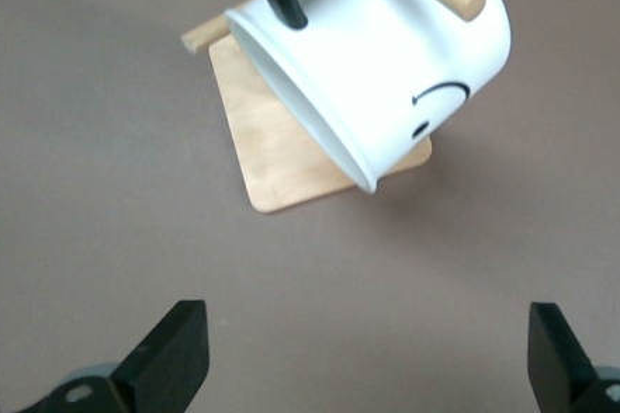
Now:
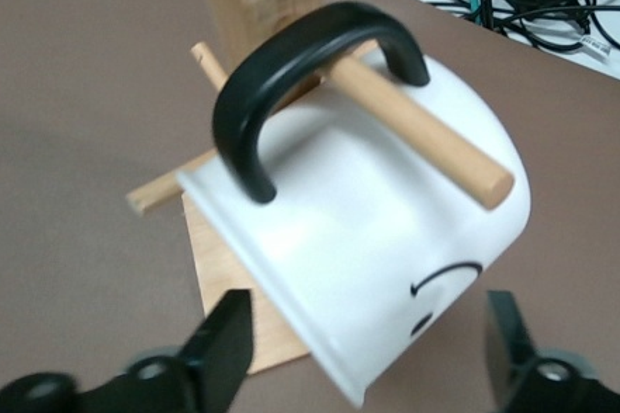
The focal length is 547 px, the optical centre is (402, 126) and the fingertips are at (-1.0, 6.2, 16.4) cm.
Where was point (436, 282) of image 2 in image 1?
[431, 95]
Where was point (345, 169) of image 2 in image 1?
[361, 4]
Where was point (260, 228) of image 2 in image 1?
[297, 47]
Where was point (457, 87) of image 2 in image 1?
out of view
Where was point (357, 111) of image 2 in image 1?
out of view
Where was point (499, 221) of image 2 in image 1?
[483, 48]
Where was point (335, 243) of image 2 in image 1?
[354, 60]
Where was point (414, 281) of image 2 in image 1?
[414, 93]
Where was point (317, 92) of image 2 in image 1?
out of view
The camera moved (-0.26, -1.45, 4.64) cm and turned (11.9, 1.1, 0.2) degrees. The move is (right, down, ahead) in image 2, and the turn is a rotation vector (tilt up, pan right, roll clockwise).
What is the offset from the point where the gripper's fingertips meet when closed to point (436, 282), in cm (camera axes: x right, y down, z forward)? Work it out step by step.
Same point in image 1: (431, 95)
Lens distortion: small
Corrected for the turn = (431, 95) rotated by (-11.9, -1.1, -0.2) degrees = (421, 209)
Disparity in y = 209 - 282 = -73 px
Pixels from centre = 209 - 126 = 83 px
Depth = (focal length * move down - pixels from centre * move ahead) / disparity = (547 * (-1.45) - 83 * 4.64) / (-73) = (-793.15 - 385.12) / (-73) = -1178.27 / (-73) = 16.1 cm
Right of the camera = (x - centre x) * depth / focal length = (436 - 402) * 16.1 / 547 = 1.0 cm
Down from the camera = (y - centre y) * depth / focal length = (282 - 126) * 16.1 / 547 = 4.6 cm
Offset = (right, down, depth) - fingertips = (1.0, 4.6, 16.1) - (-1.0, 6.2, 16.4) = (2.0, -1.6, -0.3) cm
Is that point where the fingertips would close? maybe
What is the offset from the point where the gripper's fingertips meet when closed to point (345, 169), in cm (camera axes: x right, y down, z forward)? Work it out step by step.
Same point in image 1: (361, 4)
Lens distortion: small
Corrected for the turn = (361, 4) rotated by (-11.9, -1.1, -0.2) degrees = (351, 120)
Disparity in y = 120 - 169 = -49 px
Pixels from centre = 120 - 126 = -6 px
Depth = (focal length * move down - pixels from centre * move ahead) / disparity = (547 * (-1.45) - (-6) * 4.64) / (-49) = (-793.15 - (-27.84)) / (-49) = -765.31 / (-49) = 15.6 cm
Right of the camera = (x - centre x) * depth / focal length = (345 - 402) * 15.6 / 547 = -1.6 cm
Down from the camera = (y - centre y) * depth / focal length = (169 - 126) * 15.6 / 547 = 1.2 cm
Offset = (right, down, depth) - fingertips = (-1.6, 1.2, 15.6) - (-1.0, 6.2, 16.4) = (-0.6, -5.0, -0.8) cm
Is that point where the fingertips would close? no
